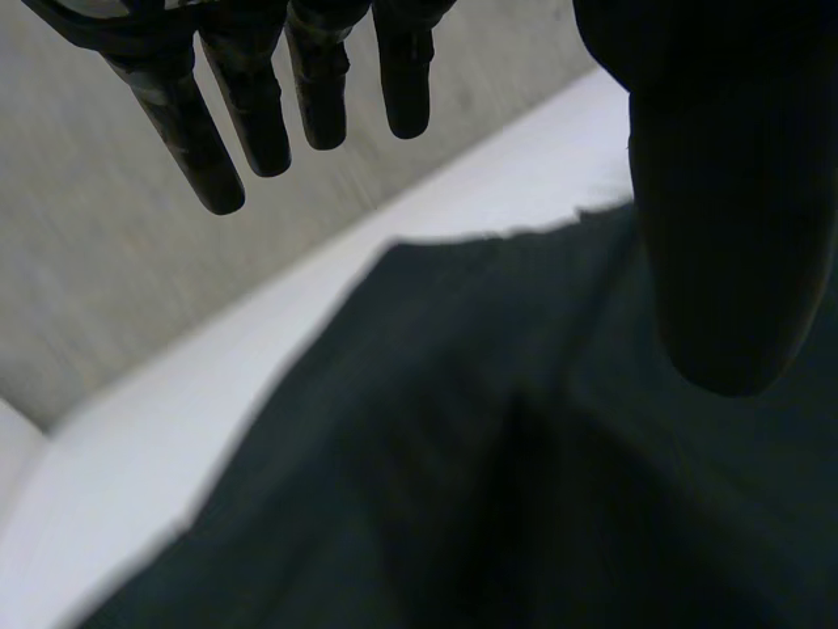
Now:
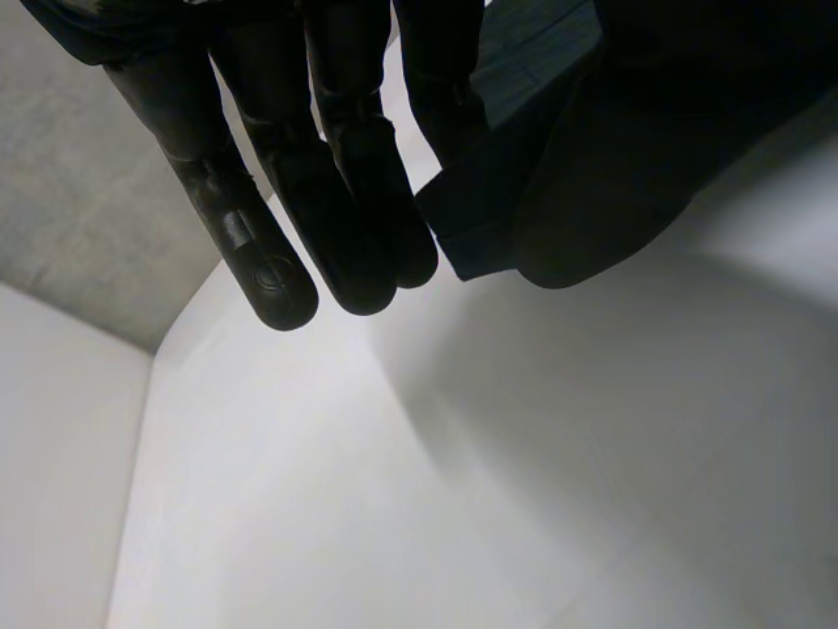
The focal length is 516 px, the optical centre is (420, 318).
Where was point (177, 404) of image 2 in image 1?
[54, 487]
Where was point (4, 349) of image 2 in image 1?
out of view
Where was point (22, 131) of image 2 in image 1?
[16, 252]
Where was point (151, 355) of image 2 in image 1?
[43, 434]
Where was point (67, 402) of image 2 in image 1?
out of view
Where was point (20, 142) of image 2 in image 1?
[10, 259]
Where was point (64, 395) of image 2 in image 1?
out of view
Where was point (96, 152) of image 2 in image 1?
[65, 277]
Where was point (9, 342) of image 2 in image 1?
out of view
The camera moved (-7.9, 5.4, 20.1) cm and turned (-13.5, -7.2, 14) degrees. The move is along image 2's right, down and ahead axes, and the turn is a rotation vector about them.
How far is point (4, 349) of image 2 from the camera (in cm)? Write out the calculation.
Match in image 1: out of view, so can't triangulate
Depth by eye ~ 45.3 cm
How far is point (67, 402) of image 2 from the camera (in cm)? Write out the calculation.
Match in image 1: out of view, so can't triangulate
Depth by eye ~ 45.2 cm
